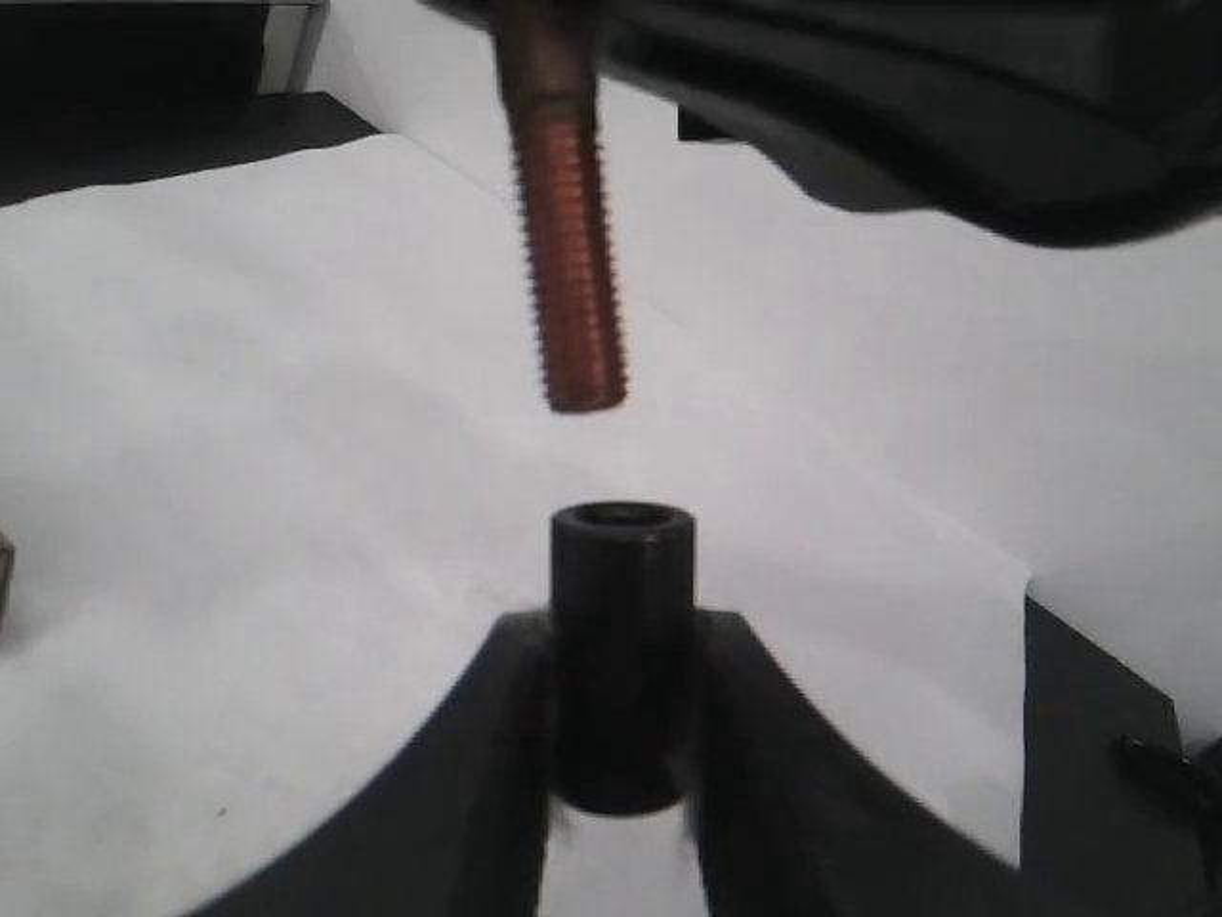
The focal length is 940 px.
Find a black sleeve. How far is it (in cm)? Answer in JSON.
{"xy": [621, 640], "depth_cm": 10.5}
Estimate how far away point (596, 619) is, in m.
0.106
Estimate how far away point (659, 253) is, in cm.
67.9
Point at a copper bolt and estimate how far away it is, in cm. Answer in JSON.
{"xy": [568, 249], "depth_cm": 10.0}
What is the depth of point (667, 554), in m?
0.106
